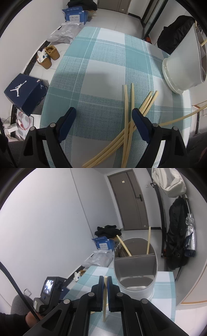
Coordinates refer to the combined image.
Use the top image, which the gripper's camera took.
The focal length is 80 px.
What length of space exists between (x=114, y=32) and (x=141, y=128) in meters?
0.246

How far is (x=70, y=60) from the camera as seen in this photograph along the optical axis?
0.145m

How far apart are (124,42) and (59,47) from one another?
78.3 centimetres

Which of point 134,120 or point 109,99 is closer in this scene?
point 134,120

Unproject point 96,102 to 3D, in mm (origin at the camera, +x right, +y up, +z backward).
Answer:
(-12, -23, -125)

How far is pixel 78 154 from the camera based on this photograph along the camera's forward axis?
9.2 cm

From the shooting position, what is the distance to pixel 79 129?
10.7 cm

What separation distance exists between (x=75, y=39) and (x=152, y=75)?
8.32 inches

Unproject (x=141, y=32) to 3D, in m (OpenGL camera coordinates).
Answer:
(0.665, 0.975, -1.022)

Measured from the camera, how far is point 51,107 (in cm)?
11.0

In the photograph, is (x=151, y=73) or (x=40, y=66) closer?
(x=151, y=73)

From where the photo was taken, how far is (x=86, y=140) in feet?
0.337

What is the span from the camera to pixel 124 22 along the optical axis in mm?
1094

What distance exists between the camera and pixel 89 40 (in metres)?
0.170

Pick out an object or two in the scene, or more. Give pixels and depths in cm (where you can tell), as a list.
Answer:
- utensil holder (181,72)
- bench (103,67): 14.8 cm

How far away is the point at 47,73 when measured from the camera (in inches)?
22.34

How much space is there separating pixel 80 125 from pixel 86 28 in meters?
0.253

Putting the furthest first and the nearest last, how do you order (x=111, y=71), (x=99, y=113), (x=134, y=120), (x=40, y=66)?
(x=40, y=66)
(x=111, y=71)
(x=99, y=113)
(x=134, y=120)
